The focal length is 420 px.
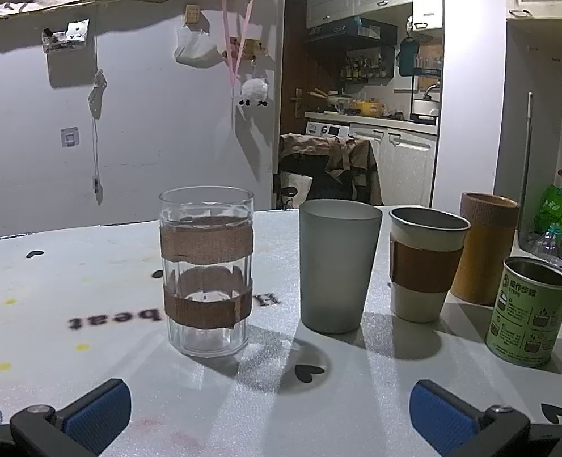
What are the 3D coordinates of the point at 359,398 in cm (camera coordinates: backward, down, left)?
(-28.8, 12.4, -5.9)

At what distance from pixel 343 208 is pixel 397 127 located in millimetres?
2209

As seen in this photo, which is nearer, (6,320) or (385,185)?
(6,320)

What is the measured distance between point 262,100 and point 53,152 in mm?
665

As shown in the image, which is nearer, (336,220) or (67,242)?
(336,220)

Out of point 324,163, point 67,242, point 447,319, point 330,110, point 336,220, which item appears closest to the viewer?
point 336,220

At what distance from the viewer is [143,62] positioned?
1.168 metres

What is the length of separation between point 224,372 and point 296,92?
11.462 ft

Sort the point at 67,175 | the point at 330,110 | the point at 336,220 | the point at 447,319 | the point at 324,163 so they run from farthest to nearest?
the point at 330,110
the point at 324,163
the point at 67,175
the point at 447,319
the point at 336,220

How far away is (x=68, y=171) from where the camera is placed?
116.8 centimetres

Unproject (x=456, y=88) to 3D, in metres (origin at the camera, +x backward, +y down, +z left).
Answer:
(-1.928, -0.730, -0.880)

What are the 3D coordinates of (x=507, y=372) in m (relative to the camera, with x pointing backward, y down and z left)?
(-0.319, 0.120, -0.202)

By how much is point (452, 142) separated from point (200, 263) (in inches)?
78.22

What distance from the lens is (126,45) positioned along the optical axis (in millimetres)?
1130

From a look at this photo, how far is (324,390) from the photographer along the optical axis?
29.8cm

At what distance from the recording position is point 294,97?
3560 mm

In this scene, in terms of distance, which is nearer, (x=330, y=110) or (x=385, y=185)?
(x=385, y=185)

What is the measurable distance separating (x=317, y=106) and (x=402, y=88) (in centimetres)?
81.4

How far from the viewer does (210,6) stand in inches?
46.49

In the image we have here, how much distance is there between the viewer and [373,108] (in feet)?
9.931

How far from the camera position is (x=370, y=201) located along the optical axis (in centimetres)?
165.8

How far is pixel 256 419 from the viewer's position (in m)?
0.264

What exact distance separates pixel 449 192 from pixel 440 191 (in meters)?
0.069
